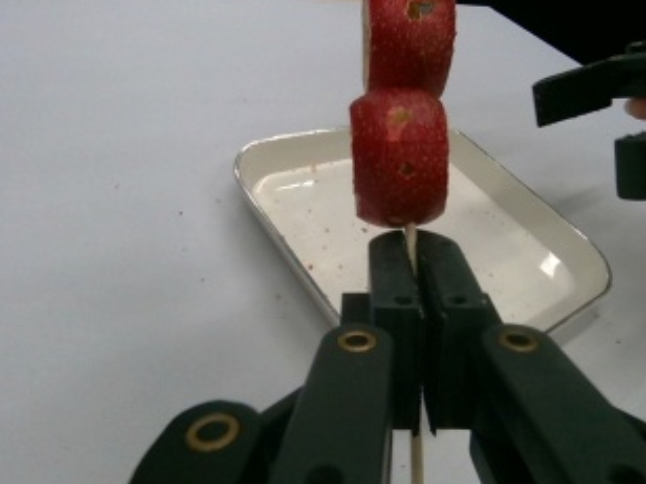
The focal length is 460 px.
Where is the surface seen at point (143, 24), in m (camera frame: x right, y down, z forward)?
(-0.127, -0.156, 0.335)

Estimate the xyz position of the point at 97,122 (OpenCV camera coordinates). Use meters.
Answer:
(-0.116, -0.062, 0.245)

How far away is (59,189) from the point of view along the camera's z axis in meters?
0.207

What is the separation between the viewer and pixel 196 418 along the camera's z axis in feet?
0.197

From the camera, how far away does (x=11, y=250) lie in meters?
0.180

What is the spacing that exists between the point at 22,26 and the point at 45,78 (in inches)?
2.57

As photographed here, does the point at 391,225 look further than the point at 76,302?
No

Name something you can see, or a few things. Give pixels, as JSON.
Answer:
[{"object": "skewer", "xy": [416, 457]}]

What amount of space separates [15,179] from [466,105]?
29.9 cm

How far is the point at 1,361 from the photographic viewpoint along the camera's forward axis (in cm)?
15.0

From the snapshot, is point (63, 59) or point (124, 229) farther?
point (63, 59)

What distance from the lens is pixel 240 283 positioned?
0.188 meters

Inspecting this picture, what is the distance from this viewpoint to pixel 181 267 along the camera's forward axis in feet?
0.620

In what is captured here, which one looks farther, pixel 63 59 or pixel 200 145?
pixel 63 59

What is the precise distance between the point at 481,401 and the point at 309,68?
1.030ft

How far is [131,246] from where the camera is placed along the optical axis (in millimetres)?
192

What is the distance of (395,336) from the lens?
7.6cm

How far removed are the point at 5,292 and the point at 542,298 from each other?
0.221m
